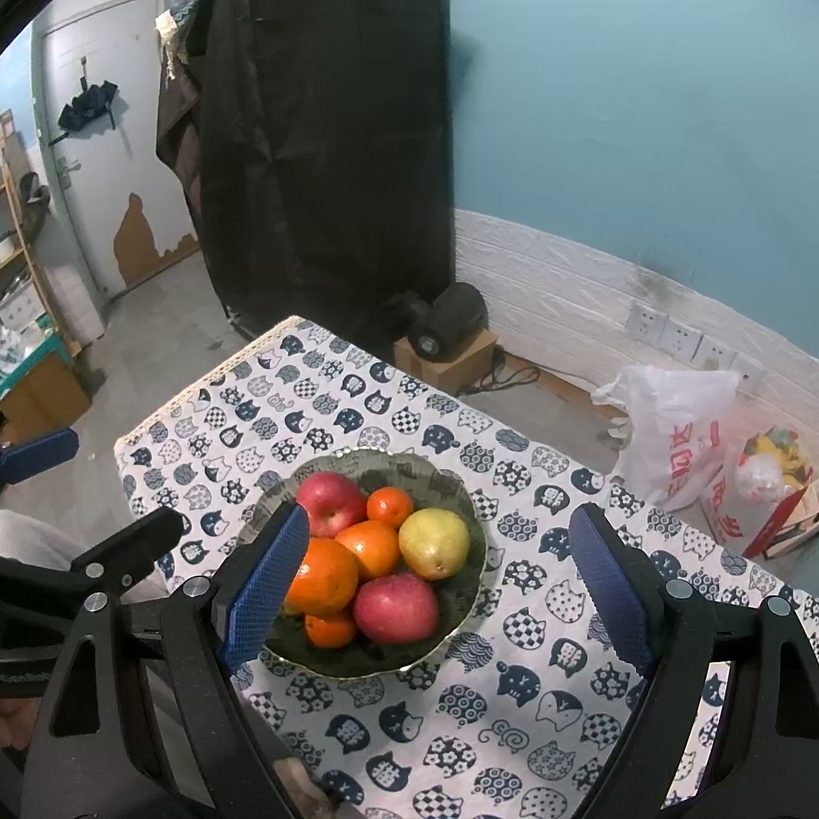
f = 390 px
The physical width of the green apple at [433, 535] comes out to 2.4 in.
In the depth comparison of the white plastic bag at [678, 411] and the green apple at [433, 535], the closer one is the green apple.
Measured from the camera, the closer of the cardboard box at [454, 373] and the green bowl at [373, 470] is the green bowl.
